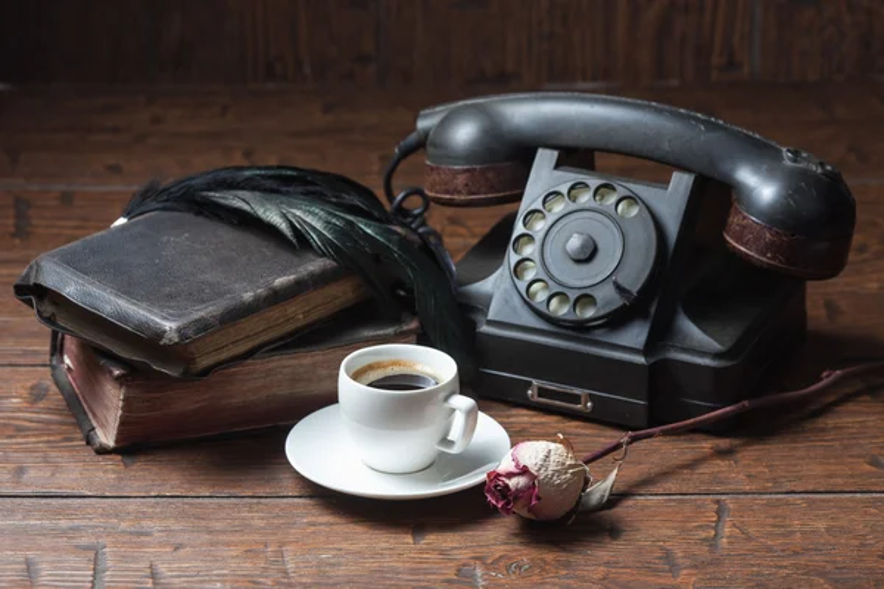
(1) Along the viewing direction, how far away is the white saucer?
Solution: 100.8 centimetres.
(2) Along the viewing direction, how far away is the white coffee cup?
Solution: 99.5 centimetres.
(3) Along the viewing direction, how far away is the point at 439,315?
Solution: 110.6 centimetres.
